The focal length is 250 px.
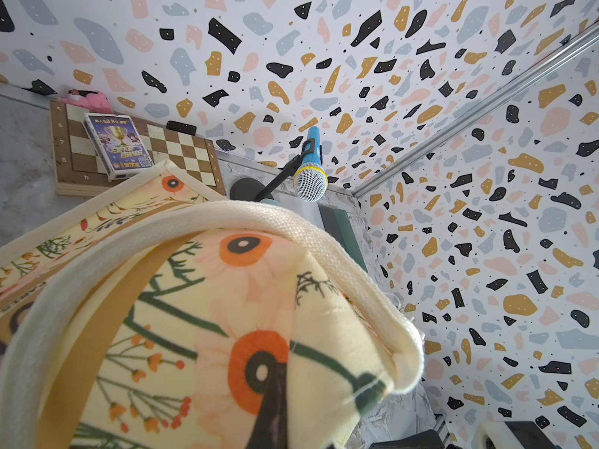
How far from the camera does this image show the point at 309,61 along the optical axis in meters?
0.468

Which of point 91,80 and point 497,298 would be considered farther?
point 497,298

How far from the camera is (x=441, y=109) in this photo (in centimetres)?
70.4

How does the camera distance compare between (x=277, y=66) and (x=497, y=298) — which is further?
(x=497, y=298)

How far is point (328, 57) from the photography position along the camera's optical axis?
18.64 inches

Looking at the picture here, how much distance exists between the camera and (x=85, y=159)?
33.6 centimetres

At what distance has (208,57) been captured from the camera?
0.410 metres

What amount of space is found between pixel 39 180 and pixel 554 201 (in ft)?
3.372

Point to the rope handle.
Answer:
[289, 221]

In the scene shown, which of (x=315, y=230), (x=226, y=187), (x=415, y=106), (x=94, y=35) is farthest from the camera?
(x=415, y=106)

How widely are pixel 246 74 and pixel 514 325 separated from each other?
868 mm

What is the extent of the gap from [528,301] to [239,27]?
877mm

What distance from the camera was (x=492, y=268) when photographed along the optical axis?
715 millimetres

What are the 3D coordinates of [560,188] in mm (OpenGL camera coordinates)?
(651, 85, -645)

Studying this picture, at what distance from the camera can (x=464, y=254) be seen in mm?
757

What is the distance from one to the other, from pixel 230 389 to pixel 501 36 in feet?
2.571

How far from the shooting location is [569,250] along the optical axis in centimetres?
62.6

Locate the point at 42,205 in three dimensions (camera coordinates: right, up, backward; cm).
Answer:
(-32.0, 2.2, -30.8)
